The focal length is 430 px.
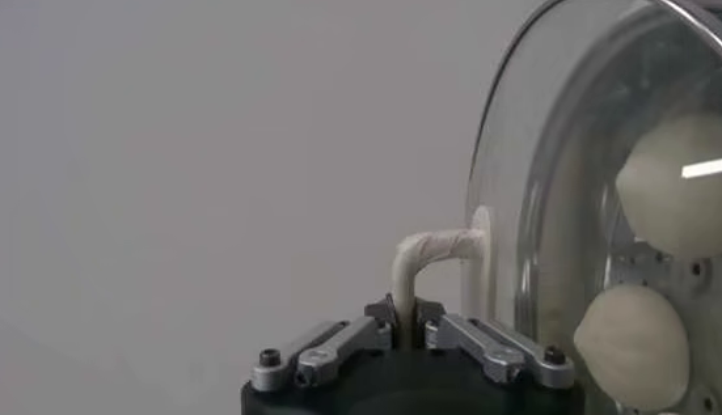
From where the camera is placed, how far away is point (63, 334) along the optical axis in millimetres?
514

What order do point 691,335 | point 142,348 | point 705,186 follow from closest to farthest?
point 705,186 < point 691,335 < point 142,348

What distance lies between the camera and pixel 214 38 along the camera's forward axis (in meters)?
0.565

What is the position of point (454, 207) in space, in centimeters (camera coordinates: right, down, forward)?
(12.1, 0.0, 55.6)

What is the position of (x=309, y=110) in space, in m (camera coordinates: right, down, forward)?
(-0.066, -0.126, 0.565)

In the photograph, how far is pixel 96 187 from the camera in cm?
53.0

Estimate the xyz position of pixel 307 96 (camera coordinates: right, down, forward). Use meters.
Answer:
(-0.070, -0.146, 0.567)

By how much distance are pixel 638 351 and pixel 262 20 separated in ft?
1.814

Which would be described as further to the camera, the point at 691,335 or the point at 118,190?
the point at 118,190

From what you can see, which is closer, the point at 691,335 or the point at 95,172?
the point at 691,335

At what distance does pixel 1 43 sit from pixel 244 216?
1.215 feet

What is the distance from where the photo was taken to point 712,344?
0.231 meters

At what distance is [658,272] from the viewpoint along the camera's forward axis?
0.908 ft

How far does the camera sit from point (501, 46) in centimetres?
57.8

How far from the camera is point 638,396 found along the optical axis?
24.7 centimetres

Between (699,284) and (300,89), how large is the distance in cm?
47.1

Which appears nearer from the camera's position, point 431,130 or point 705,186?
point 705,186

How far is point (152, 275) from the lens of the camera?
52.7cm

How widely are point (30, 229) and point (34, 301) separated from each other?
8.5cm

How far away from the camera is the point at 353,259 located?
21.48 inches

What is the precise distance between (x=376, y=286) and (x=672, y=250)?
1.185ft

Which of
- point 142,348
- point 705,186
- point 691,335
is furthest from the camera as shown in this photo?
point 142,348

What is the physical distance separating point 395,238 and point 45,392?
1.465 feet
